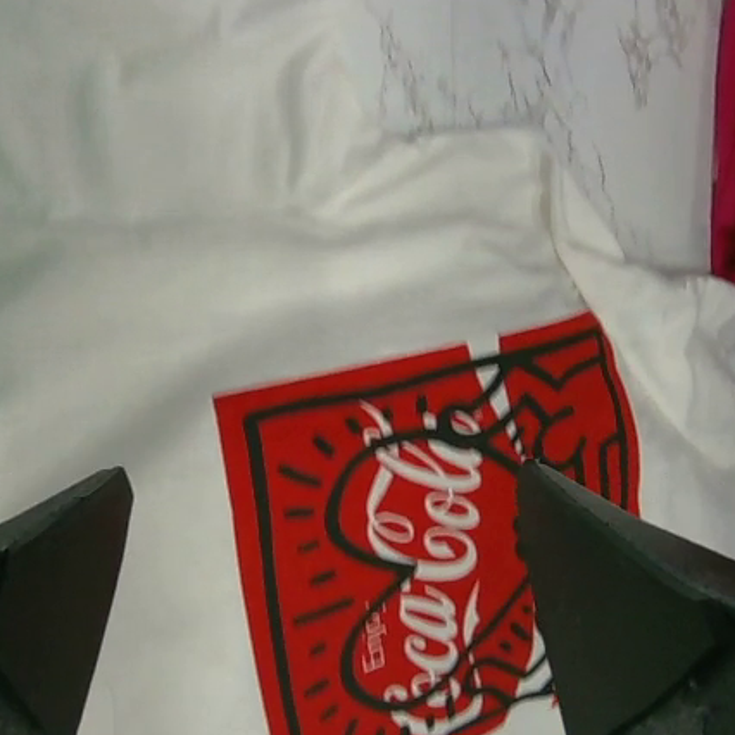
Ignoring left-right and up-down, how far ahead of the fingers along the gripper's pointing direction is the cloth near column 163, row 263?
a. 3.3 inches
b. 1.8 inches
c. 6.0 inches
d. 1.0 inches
c.
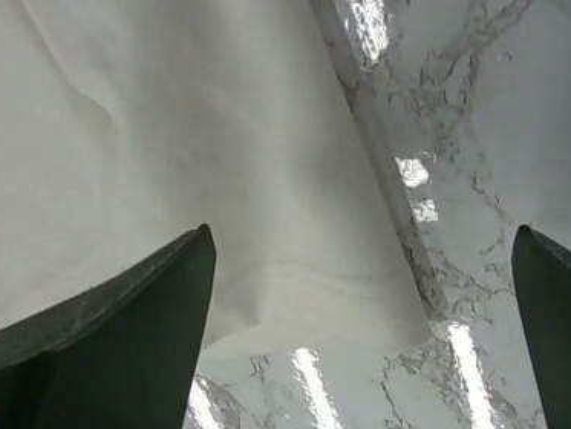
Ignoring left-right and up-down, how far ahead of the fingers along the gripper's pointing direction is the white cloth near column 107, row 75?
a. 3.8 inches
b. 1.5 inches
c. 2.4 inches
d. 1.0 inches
c.
